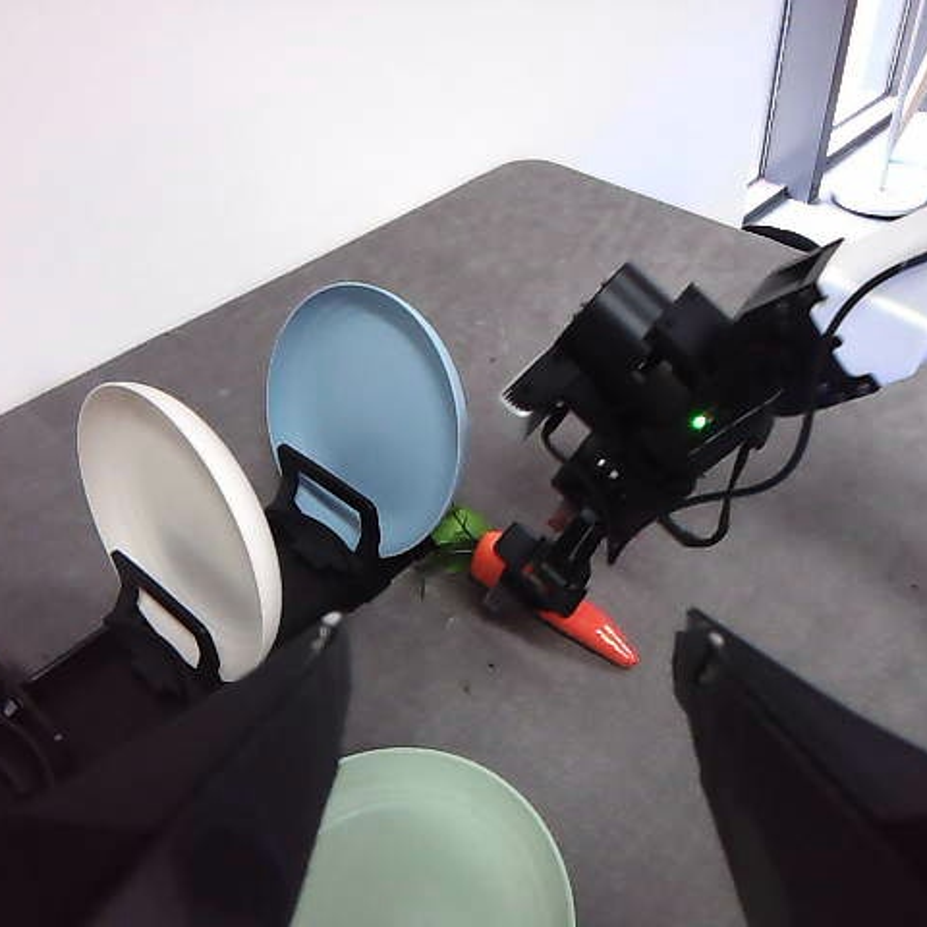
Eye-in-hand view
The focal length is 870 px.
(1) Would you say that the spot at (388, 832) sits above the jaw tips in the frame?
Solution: no
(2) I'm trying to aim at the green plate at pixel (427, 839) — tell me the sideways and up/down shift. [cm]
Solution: left by 5.2 cm, down by 31.1 cm
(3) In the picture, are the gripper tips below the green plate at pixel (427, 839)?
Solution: no
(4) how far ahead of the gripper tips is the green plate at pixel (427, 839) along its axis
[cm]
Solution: about 29.7 cm
